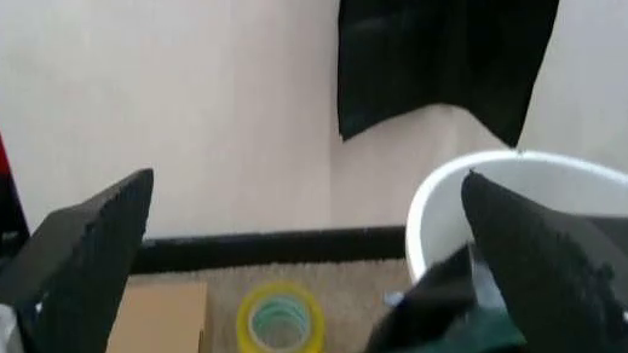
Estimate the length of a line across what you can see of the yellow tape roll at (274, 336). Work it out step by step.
Real size ~ 11.6 cm
Endpoints: (238, 334), (323, 341)
Size in the image = sqrt((323 - 238)**2 + (341 - 334)**2) = 85 px
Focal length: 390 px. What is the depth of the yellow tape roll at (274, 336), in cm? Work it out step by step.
Distance = focal length * real size / size in the image = 390 * 11.6 / 85 = 53.2 cm
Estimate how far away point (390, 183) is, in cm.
63.4
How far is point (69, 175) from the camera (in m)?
0.592
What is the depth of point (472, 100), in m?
0.553
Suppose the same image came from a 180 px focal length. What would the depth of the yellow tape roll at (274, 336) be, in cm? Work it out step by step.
Distance = focal length * real size / size in the image = 180 * 11.6 / 85 = 24.6 cm
